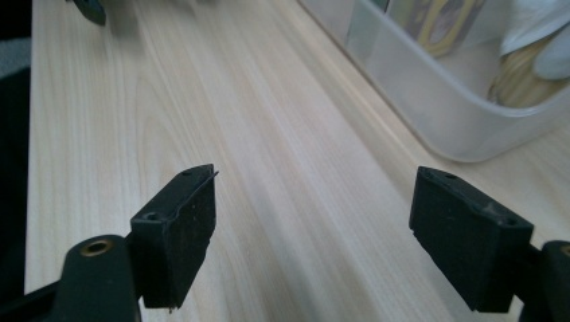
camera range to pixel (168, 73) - 20.7 cm
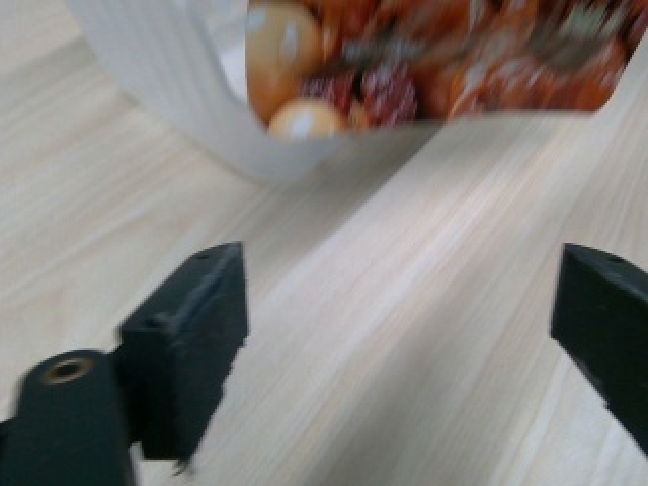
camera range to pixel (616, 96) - 23.8 cm
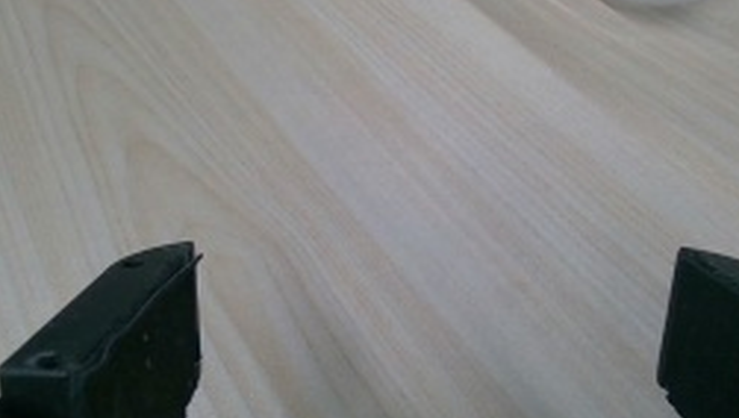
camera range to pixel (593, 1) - 19.6 cm
